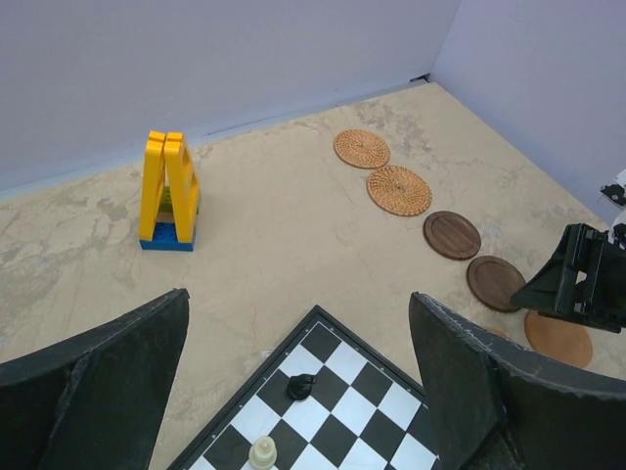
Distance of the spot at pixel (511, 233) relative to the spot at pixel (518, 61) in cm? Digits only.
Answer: 35.1
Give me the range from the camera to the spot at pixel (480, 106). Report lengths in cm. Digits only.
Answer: 81.0
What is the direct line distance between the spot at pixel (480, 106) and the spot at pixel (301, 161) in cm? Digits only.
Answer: 44.3
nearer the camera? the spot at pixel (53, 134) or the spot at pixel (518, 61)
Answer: spot at pixel (53, 134)
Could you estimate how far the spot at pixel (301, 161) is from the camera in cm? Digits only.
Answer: 63.0
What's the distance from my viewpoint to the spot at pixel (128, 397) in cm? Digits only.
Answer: 10.0
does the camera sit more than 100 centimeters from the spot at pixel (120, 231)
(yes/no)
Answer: No.
